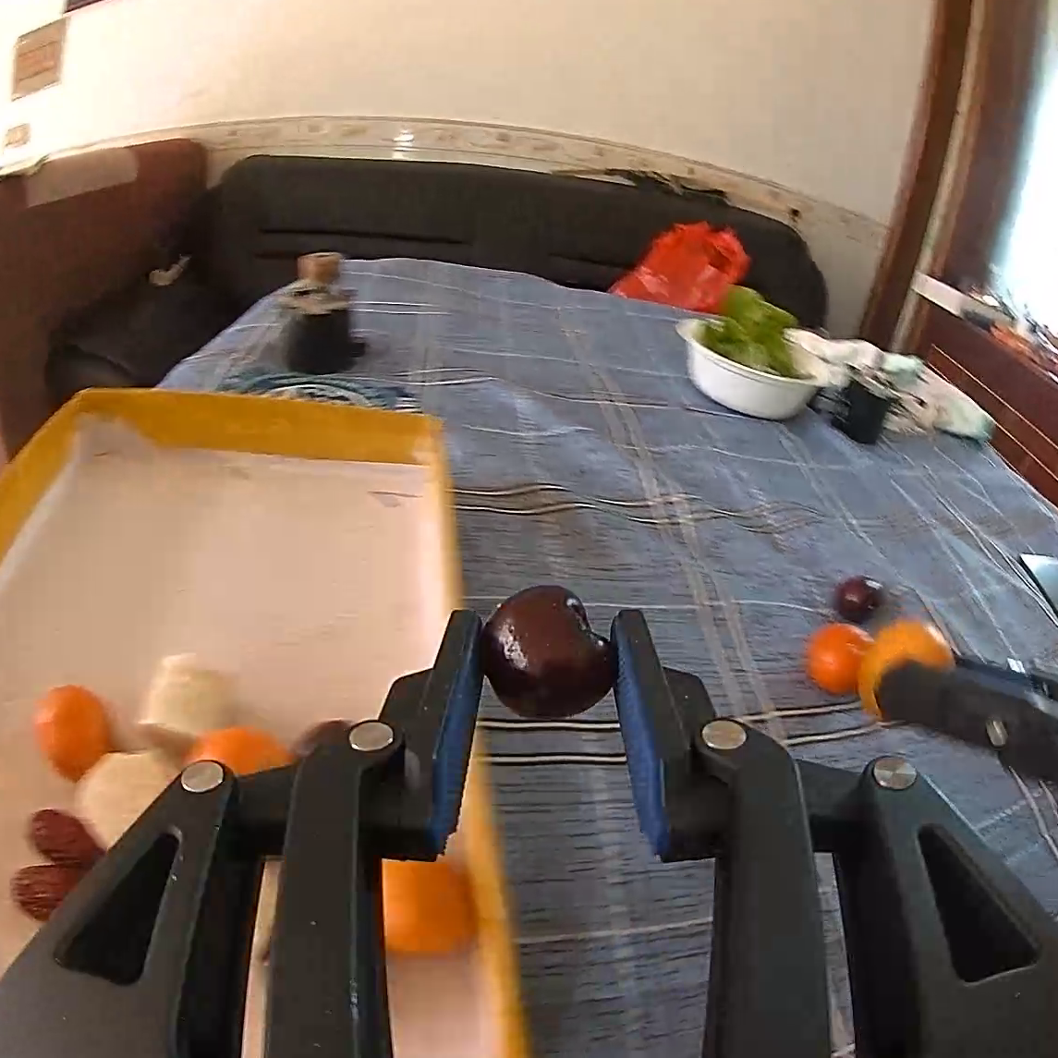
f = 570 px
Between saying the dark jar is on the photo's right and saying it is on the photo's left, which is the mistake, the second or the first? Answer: the first
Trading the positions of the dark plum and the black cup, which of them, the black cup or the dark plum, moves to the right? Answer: the dark plum
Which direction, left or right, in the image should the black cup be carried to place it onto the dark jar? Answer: left
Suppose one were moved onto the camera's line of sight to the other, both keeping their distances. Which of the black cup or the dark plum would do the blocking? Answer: the dark plum
